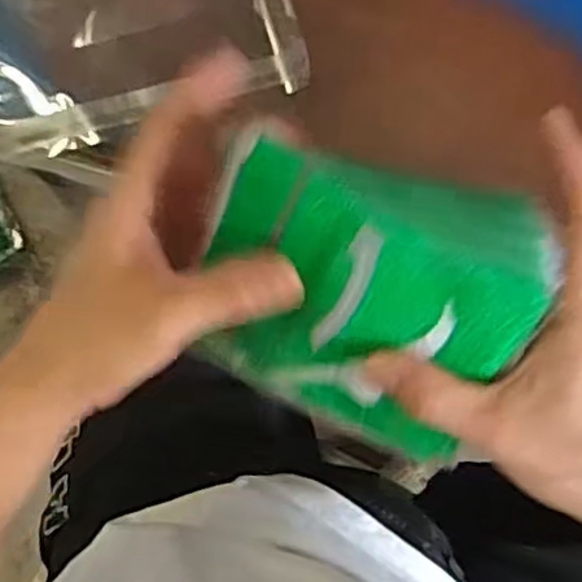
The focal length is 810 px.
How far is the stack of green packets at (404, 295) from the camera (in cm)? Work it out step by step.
Edges: (202, 253), (533, 341)
Real span ~ 14.5 cm
Apparent span = sqrt((533 - 202)**2 + (341 - 253)**2) = 342 px
Depth = focal length * real span / apparent span = 810 * 14.5 / 342 = 34.3 cm
